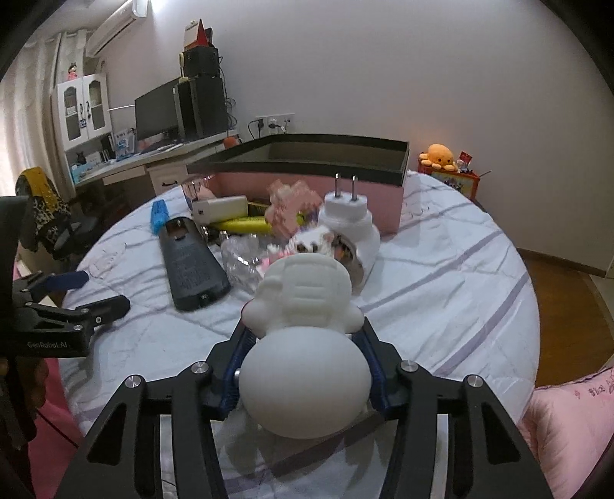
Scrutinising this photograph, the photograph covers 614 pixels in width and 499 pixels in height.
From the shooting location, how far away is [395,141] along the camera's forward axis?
34.8 centimetres

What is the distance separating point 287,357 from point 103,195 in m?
2.514

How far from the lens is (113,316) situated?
123 millimetres

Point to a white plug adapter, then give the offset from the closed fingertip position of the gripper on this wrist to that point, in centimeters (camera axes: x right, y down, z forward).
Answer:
(347, 227), offset (2.8, -5.9, 1.8)

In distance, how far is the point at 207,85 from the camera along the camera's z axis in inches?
37.46

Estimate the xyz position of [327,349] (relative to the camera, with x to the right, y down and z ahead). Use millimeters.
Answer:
(8, 28, 73)

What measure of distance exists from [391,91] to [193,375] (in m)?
1.411

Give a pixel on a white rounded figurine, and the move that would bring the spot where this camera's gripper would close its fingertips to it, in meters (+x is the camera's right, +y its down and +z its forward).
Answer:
(303,346), offset (-0.001, -0.010, -0.057)

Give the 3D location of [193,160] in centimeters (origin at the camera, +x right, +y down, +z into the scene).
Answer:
(-52.9, -50.0, 99.1)

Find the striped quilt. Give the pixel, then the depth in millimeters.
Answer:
(441, 292), 144 millimeters

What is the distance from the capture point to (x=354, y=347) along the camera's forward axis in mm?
79

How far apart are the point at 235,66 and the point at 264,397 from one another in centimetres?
163.0

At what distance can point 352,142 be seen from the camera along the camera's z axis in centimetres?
38.3

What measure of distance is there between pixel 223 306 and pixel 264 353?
8.6 centimetres

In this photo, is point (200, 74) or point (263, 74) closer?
point (200, 74)

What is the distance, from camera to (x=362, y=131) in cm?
115.0

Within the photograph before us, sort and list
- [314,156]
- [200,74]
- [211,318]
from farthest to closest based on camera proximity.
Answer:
1. [200,74]
2. [314,156]
3. [211,318]

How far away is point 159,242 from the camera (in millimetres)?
226

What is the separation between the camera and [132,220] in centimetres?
29.1

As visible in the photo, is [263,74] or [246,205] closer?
[246,205]
